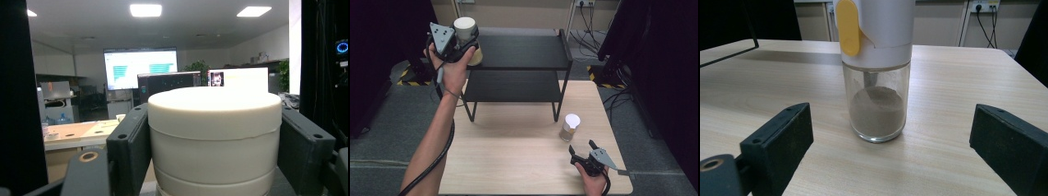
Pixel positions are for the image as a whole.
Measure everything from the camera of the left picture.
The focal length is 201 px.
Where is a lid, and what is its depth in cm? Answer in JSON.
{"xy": [215, 134], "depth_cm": 6.7}
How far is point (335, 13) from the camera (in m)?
1.030
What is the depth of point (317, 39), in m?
1.044
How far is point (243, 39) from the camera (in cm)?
549.3
